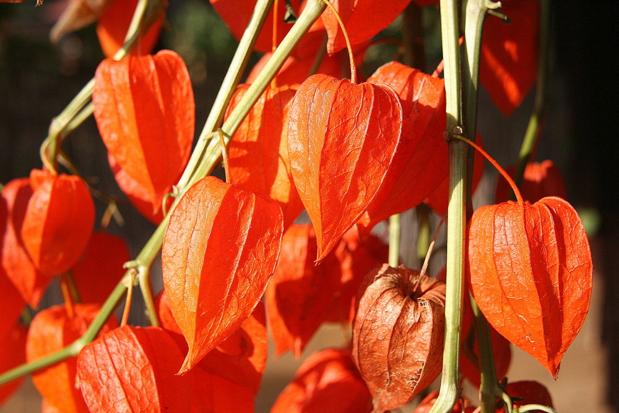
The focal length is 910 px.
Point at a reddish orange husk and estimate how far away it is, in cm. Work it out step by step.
Location: (217, 261)
Opposite edges: (187, 369), (236, 187)
Apparent size = √((236 − 187)² + (369 − 187)²) = 188 px
Actual size ≈ 5.2 cm
Depth = focal length × actual size / apparent size = 910 × 5.2 / 188 = 25.2 cm
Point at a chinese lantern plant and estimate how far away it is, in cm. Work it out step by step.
Location: (536, 270)
Opposite edges: (473, 144), (556, 376)
Apparent size = √((556 − 473)² + (376 − 144)²) = 246 px
Actual size ≈ 6.9 cm
Depth = focal length × actual size / apparent size = 910 × 6.9 / 246 = 25.5 cm
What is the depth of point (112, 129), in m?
0.30
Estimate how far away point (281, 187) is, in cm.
27.9
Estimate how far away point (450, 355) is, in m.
0.26
